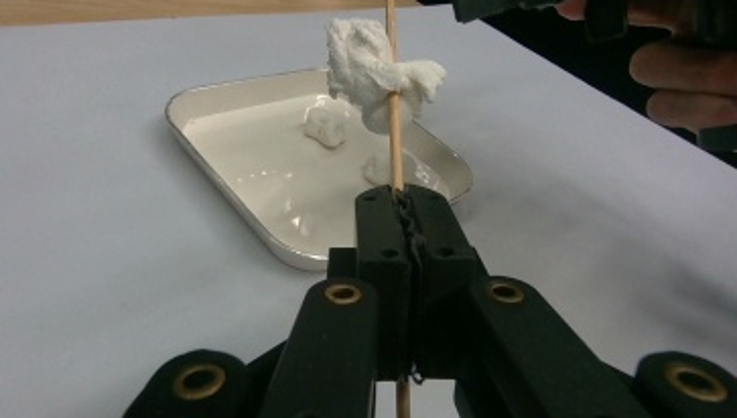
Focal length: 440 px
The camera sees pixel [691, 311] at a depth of 28 cm.
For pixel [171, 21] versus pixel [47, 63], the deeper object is pixel [171, 21].
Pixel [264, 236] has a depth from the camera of 21 cm.
